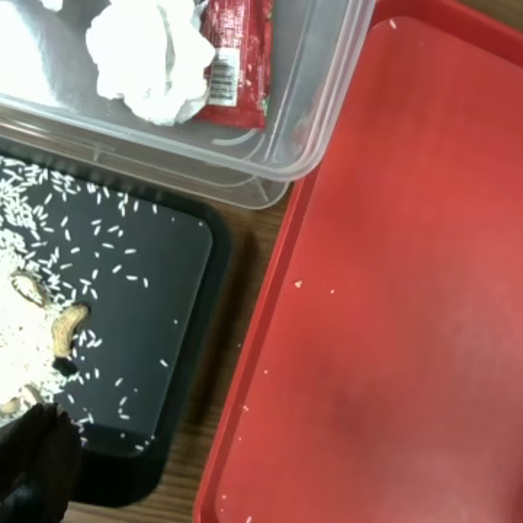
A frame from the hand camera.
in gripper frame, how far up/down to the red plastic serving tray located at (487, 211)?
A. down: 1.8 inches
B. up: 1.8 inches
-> A.
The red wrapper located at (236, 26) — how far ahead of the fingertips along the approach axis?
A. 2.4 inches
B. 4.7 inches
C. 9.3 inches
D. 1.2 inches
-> C.
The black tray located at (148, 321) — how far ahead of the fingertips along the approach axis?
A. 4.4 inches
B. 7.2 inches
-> B.
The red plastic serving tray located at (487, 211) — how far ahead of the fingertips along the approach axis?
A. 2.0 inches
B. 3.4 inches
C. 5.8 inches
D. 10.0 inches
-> D.
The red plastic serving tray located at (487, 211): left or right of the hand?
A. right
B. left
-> A.
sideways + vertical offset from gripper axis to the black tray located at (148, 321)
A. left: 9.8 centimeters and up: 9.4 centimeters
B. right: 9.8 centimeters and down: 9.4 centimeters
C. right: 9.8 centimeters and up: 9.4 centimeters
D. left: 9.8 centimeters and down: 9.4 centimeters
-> D.
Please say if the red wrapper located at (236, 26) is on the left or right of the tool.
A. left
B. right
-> A.
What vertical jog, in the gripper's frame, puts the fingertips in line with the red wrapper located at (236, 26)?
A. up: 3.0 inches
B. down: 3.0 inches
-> A.
